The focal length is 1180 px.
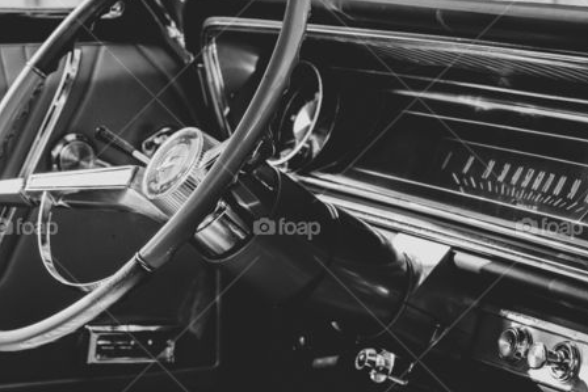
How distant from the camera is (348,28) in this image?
5.49ft

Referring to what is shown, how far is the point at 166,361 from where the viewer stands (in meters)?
2.18

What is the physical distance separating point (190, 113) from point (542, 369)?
38.9 inches

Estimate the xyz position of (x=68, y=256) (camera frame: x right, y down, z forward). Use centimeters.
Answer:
(-41, 11, 212)

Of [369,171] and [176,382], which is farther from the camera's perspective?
[176,382]

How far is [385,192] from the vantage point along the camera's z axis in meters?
1.76

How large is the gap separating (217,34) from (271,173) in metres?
0.59

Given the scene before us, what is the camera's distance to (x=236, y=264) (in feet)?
4.61

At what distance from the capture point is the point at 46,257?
1.52m

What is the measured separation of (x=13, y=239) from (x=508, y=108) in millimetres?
951

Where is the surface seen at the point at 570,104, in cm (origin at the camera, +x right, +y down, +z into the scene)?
(35, -12, 151)

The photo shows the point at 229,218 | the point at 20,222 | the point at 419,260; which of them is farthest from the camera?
the point at 20,222

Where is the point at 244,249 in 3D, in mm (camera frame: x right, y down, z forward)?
(-58, 63, 1385)

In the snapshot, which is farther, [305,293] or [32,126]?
[32,126]

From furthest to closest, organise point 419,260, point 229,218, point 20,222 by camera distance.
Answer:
point 20,222 → point 419,260 → point 229,218

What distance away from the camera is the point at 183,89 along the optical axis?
225 cm

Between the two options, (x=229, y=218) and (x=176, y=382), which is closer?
(x=229, y=218)

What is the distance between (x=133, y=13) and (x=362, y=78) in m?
0.64

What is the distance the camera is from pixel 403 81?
1751 millimetres

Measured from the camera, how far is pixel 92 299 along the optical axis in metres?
1.22

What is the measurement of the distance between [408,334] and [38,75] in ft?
2.14

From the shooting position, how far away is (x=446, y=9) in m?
1.51

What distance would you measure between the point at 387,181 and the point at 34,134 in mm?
719
